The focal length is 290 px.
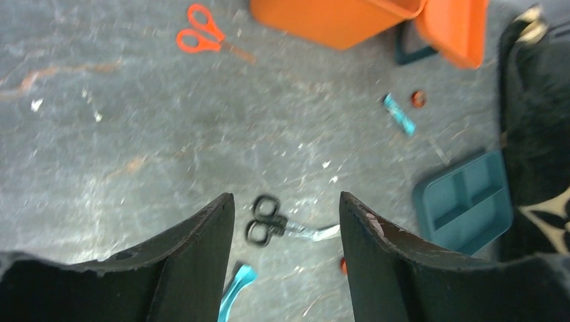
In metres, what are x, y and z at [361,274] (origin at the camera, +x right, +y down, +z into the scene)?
(0.025, 0.039, 0.101)

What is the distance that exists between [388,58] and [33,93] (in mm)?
436

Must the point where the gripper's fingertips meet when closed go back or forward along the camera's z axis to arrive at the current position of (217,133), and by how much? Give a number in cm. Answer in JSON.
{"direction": "forward", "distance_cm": 18.2}

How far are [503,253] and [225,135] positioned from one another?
0.588 metres

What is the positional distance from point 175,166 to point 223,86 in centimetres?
10.6

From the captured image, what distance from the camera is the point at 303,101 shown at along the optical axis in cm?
38.0

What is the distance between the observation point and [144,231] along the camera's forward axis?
299 mm

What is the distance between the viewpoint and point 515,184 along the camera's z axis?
1.790ft

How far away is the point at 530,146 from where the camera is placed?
0.515 meters

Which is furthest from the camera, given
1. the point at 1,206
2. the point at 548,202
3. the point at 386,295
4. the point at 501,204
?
the point at 501,204

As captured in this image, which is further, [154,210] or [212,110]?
[212,110]

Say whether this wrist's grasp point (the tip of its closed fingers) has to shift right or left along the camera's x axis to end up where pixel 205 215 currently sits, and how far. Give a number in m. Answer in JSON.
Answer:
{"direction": "left", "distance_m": 0.029}

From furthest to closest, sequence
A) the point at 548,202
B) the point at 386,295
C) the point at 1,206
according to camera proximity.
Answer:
the point at 548,202 → the point at 1,206 → the point at 386,295

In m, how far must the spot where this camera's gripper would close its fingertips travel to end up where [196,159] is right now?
0.201

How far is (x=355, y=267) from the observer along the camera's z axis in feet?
0.356

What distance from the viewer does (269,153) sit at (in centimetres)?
35.9

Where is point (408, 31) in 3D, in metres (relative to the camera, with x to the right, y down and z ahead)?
(0.171, -0.189, 0.417)

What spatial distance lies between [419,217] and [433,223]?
0.127ft

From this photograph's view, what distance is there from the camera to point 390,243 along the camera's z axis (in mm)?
81

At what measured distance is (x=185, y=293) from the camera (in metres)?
0.076

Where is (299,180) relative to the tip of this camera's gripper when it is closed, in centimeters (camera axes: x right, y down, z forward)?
(1.4, 0.6, 22.9)

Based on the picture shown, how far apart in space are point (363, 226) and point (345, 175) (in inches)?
12.48

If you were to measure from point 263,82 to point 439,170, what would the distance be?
0.341m

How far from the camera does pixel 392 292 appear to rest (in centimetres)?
7.1

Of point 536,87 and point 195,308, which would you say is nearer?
point 195,308

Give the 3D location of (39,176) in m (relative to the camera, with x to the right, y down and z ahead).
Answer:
(-0.228, 0.014, 0.262)

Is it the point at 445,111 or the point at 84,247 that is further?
the point at 445,111
